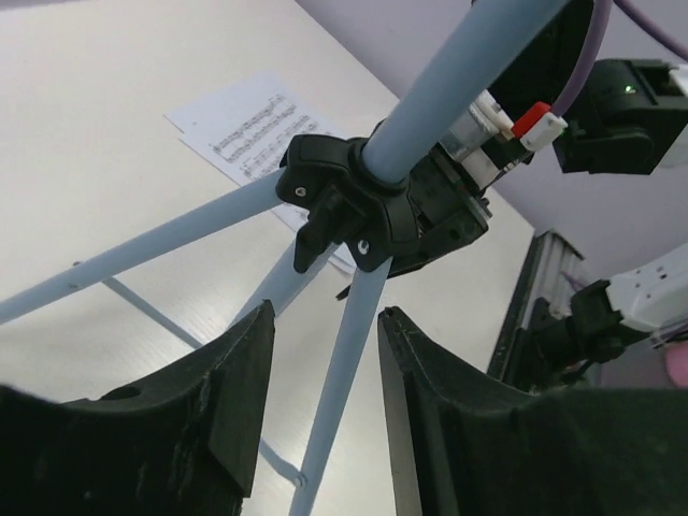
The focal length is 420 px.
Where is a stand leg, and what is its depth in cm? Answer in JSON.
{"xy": [256, 198], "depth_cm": 17.9}
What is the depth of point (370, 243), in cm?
16.7
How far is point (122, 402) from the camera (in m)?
0.066
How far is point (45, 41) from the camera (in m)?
0.466
